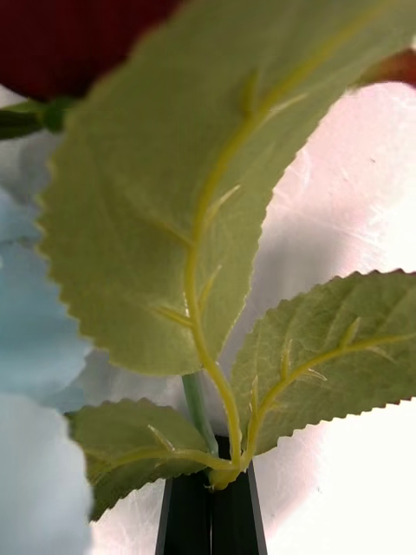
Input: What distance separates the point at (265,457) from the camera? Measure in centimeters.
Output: 9.8 centimeters
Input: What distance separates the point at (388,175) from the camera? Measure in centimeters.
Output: 7.5 centimeters
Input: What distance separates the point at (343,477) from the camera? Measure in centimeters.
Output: 10.0 centimeters
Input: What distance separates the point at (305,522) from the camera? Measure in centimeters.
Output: 10.5 centimeters
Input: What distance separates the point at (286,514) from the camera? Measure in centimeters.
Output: 10.4 centimeters
